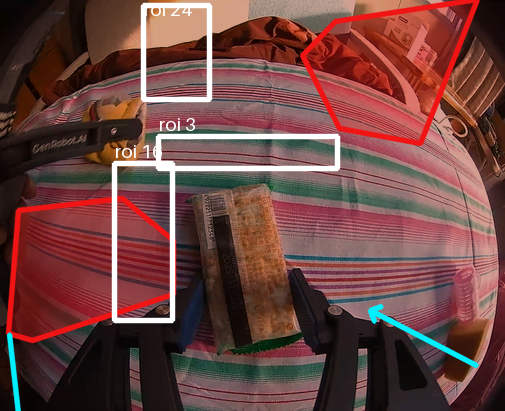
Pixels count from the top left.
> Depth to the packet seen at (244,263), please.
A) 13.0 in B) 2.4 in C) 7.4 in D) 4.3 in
D
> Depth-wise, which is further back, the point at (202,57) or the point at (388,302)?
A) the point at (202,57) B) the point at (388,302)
A
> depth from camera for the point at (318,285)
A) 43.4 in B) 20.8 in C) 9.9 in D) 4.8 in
D
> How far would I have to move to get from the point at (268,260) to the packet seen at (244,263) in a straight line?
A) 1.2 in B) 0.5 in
B
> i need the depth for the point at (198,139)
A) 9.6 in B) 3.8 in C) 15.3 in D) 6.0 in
D
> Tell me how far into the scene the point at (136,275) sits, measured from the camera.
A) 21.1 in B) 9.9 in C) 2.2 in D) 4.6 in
D
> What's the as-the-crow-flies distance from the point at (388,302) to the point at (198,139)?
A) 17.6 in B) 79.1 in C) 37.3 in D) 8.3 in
D
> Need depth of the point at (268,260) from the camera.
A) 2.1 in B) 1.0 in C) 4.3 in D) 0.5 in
C
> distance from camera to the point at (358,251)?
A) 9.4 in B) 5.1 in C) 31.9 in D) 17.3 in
B
